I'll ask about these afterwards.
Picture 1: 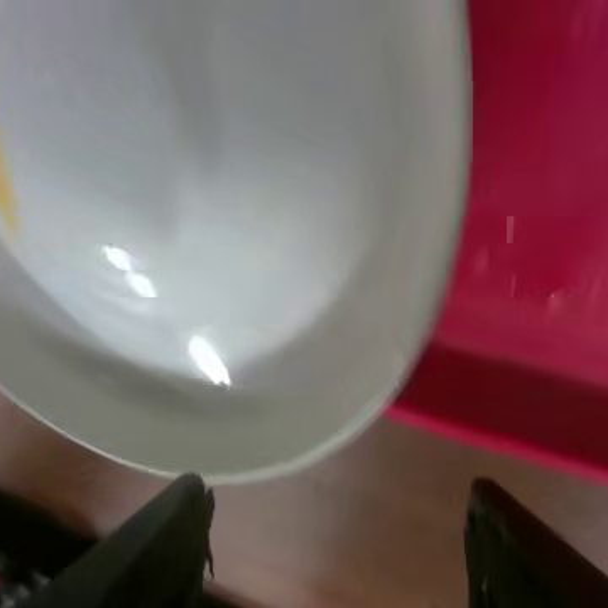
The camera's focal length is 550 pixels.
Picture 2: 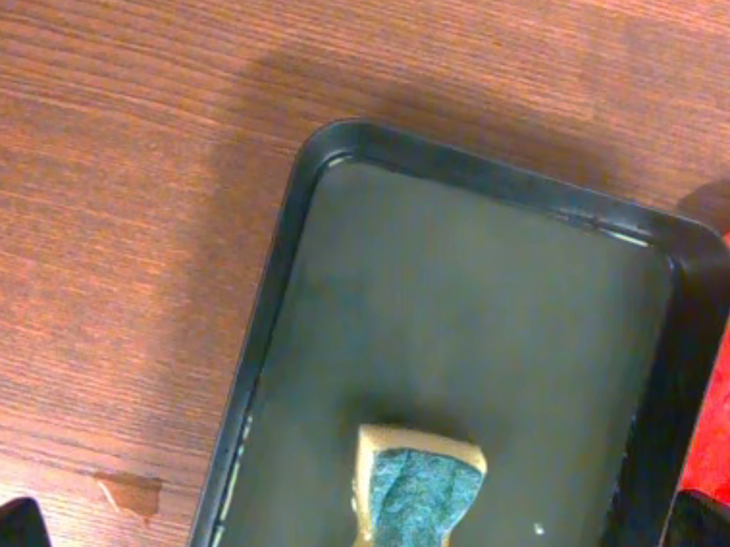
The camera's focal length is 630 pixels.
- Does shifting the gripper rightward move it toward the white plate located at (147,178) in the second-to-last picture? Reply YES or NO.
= NO.
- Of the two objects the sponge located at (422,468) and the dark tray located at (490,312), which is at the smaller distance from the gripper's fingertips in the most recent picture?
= sponge
